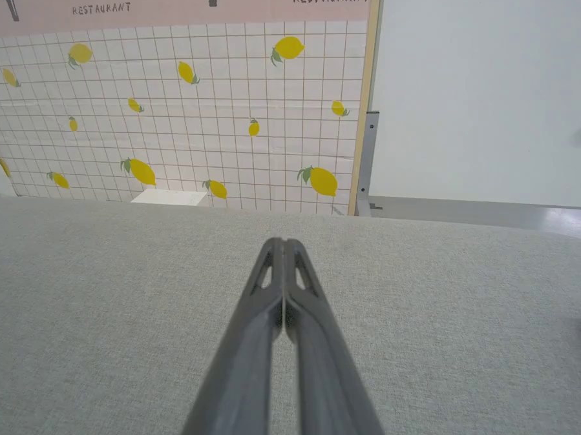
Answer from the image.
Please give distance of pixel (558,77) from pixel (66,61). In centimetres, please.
139.1 centimetres
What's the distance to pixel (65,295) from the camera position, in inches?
11.8 inches
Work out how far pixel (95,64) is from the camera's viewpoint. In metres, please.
0.869 metres
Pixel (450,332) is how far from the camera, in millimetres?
271 millimetres
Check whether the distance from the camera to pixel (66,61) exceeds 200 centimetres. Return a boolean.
false
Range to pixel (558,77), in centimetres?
89.1 centimetres
